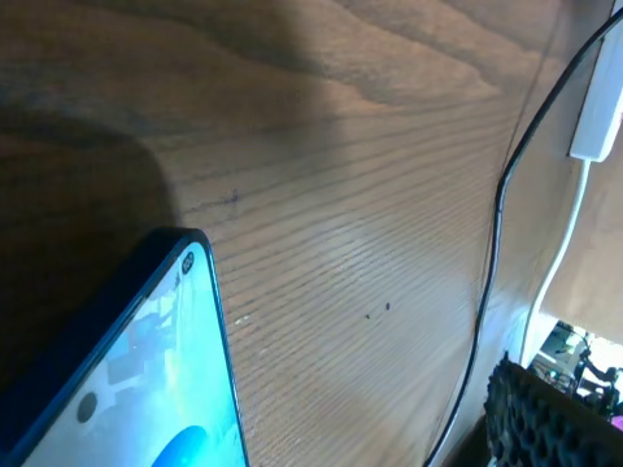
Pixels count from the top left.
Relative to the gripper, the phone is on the left.
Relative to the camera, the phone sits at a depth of 6.9 cm.
